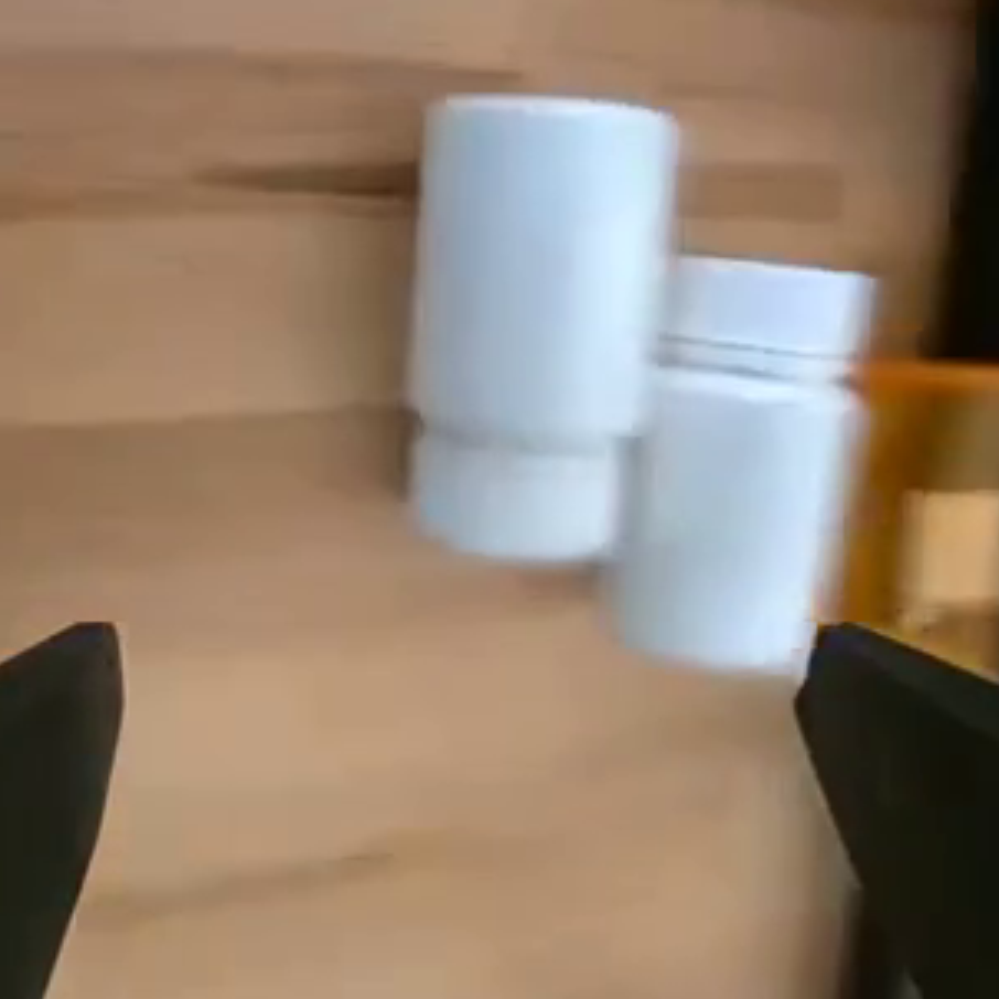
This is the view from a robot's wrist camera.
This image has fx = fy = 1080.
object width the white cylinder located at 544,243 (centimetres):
4
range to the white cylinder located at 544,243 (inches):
7
